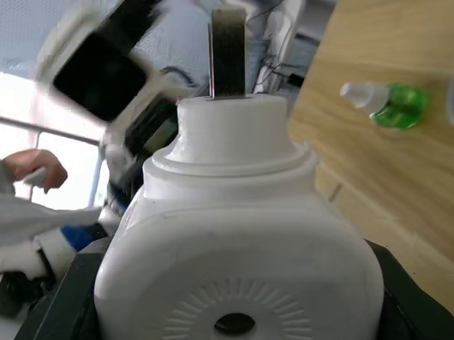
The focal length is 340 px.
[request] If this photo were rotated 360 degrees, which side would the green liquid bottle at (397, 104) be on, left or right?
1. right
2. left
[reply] 1. right
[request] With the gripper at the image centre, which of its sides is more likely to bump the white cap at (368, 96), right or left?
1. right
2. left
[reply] 1. right
